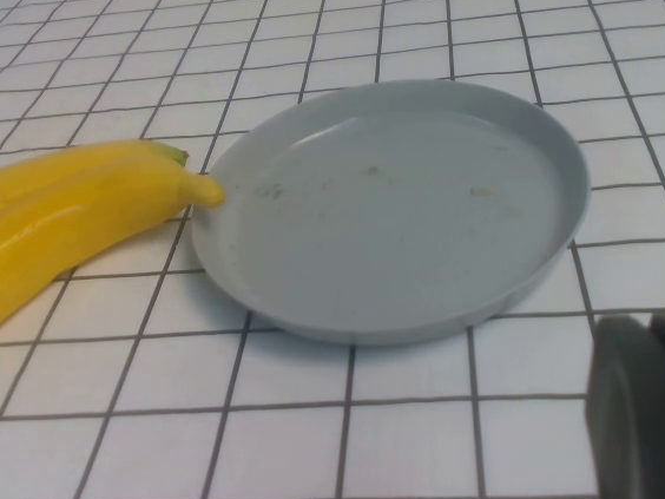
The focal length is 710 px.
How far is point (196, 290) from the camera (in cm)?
33.9
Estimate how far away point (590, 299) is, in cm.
30.0
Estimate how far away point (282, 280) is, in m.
0.331
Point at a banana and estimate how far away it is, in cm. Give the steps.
Location: (59, 225)
Endpoints: (68, 177), (107, 248)
Size in the image = √((107 - 68)² + (248 - 177)²) = 81 px
Real size ≈ 3.8 cm
Depth = focal length · real size / size in the image = 710 · 3.8 / 81 = 33.3 cm
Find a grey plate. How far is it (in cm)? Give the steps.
Location: (394, 211)
Endpoints: (192, 229), (588, 196)
Size in the image = √((588 - 192)² + (229 - 196)²) = 397 px
Real size ≈ 18.7 cm
Depth = focal length · real size / size in the image = 710 · 18.7 / 397 = 33.4 cm
